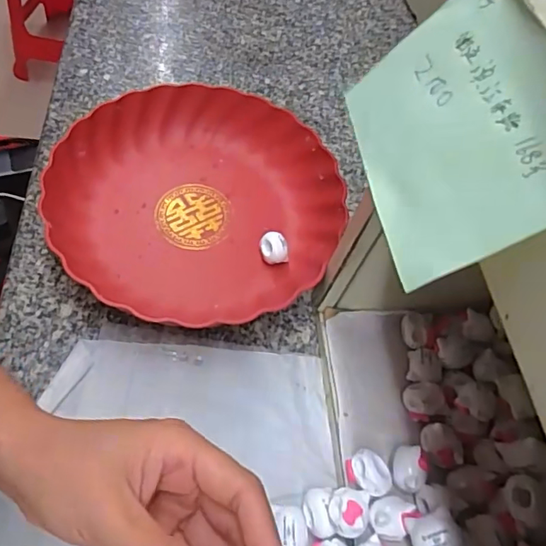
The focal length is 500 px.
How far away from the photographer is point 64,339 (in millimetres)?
363

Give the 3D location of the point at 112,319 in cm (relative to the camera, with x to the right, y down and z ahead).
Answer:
(-12.4, 3.5, 37.8)

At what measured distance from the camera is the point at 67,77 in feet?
1.668

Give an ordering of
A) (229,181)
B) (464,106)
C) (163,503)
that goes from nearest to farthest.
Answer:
(464,106)
(163,503)
(229,181)

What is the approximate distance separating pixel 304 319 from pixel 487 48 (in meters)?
0.265

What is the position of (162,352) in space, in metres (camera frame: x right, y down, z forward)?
(-0.082, 0.056, 0.365)

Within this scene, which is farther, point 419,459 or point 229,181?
point 229,181

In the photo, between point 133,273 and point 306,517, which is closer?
point 306,517

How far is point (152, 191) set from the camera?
43.8cm

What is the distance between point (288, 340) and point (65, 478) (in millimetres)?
214

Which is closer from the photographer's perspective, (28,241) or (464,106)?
(464,106)

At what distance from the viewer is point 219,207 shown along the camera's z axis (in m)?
0.443

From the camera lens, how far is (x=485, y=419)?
344 millimetres

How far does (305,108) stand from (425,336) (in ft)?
0.925

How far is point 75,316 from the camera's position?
37.4 cm

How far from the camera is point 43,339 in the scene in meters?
0.361

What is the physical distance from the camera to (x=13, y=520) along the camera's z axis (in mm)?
302

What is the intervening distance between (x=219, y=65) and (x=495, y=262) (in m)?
0.478

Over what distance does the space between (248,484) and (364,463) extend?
0.137 meters

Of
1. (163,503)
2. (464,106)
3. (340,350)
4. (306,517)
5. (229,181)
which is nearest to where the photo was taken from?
(464,106)

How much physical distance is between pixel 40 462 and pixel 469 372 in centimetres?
27.7

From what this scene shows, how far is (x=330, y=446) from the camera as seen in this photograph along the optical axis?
359 mm

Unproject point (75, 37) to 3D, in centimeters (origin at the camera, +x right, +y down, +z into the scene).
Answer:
(-24.0, -28.7, 54.8)
